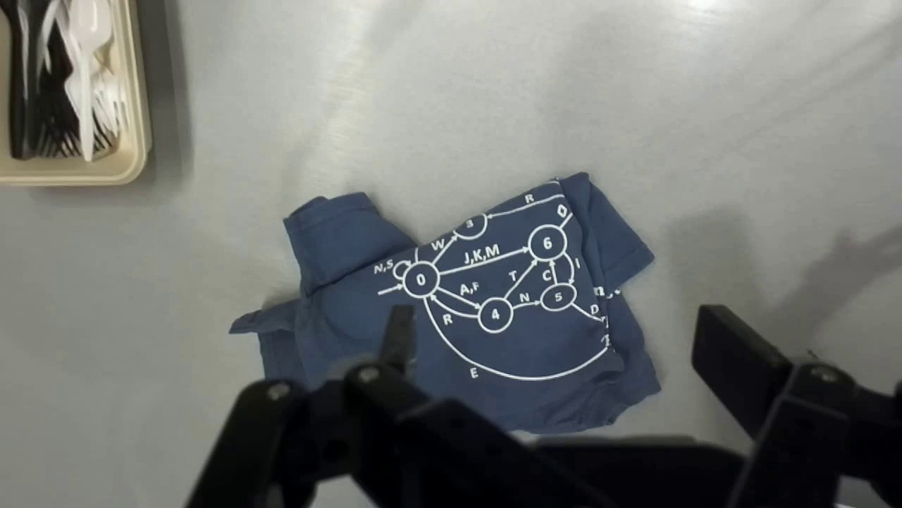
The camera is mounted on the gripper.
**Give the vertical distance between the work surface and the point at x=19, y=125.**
It's 2.4 centimeters up.

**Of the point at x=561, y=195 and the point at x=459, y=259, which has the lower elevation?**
The point at x=561, y=195 is lower.

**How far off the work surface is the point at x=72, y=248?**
It's 0.0 centimeters up.

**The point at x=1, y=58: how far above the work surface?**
It's 1.9 centimeters up.

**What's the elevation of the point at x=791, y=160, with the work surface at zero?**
Its height is 0.0 centimeters.

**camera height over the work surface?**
The camera is at 42.7 centimeters.

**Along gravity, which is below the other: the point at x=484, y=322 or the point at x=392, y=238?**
It's the point at x=392, y=238.

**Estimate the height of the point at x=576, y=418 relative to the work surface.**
Its height is 1.9 centimeters.

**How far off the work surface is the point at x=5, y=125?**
It's 2.4 centimeters up.

